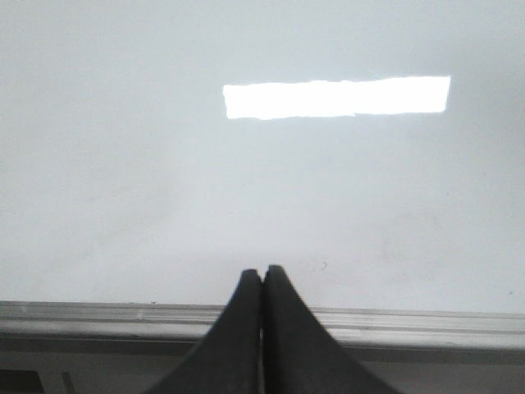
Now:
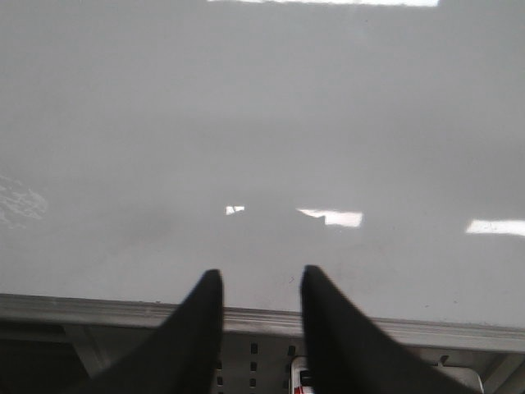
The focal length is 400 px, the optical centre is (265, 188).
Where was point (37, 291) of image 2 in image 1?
[5, 294]
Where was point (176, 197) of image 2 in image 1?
[181, 171]
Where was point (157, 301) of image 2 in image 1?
[153, 302]
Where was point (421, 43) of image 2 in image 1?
out of view
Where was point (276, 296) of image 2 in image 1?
[305, 289]
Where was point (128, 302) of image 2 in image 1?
[116, 305]
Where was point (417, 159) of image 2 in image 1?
[462, 109]
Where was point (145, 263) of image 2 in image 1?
[140, 253]
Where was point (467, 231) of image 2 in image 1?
out of view
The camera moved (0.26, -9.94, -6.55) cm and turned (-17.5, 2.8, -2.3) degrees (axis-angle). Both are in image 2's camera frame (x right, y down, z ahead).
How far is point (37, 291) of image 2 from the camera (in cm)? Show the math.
In image 1: (5, 294)
Lens distortion: small
Without the rotation = (5, 294) rotated by (17.5, -2.8, 2.3) degrees = (-17, 160)
Disparity in y = 160 − 291 = -131 px
Pixels from centre = 160 − 188 = -28 px
Depth = (focal length × move down − pixels from centre × move ahead) / disparity = (400 × (-9.94) − (-28) × (-6.55)) / (-131) = (-3976 − 183.4) / (-131) = -4159.4 / (-131) = 31.8 cm
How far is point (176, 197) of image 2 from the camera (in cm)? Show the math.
In image 1: (181, 171)
Lens distortion: small
Without the rotation = (181, 171) rotated by (17.5, -2.8, 2.3) degrees = (157, 38)
Disparity in y = 38 − 197 = -159 px
Pixels from centre = 38 − 188 = -150 px
Depth = (focal length × move down − pixels from centre × move ahead) / disparity = (400 × (-9.94) − (-150) × (-6.55)) / (-159) = (-3976 − 982.5) / (-159) = -4958.5 / (-159) = 31.2 cm
